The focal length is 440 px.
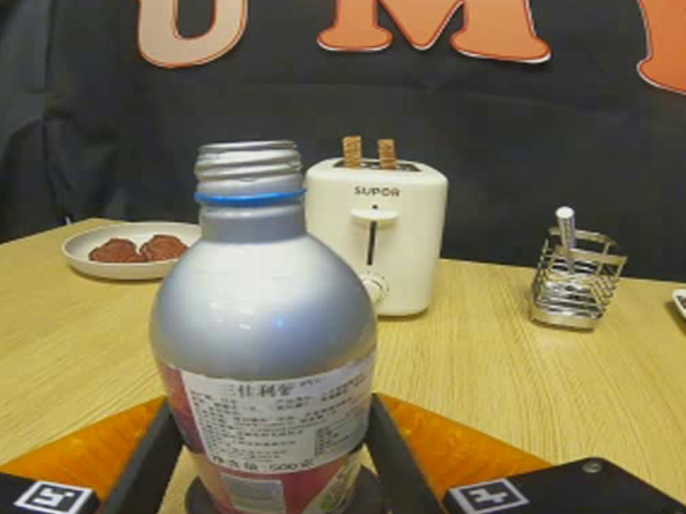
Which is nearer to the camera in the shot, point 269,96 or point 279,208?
point 279,208

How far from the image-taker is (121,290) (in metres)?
0.469

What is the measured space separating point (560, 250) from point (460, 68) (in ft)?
1.285

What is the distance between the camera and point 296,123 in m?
0.719

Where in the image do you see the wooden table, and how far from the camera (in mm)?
(601, 399), 291 mm

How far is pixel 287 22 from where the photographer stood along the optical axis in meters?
0.647

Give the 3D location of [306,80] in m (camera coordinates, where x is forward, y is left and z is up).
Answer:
(0.683, 0.051, 0.337)

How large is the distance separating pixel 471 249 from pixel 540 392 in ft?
1.408

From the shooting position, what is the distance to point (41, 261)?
1.742 feet

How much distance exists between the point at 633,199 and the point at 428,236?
17.64 inches

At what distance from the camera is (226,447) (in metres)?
0.109

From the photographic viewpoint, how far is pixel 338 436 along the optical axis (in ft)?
0.385

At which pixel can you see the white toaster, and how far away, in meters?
(382, 231), 0.393 meters

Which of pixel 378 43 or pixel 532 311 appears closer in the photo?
pixel 532 311

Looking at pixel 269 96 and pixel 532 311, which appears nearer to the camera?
pixel 532 311

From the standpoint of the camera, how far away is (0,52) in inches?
24.44

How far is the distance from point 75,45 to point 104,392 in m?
0.903

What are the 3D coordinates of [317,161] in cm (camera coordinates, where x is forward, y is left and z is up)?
(73.3, 4.0, 18.5)

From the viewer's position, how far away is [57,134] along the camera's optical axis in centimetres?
78.7
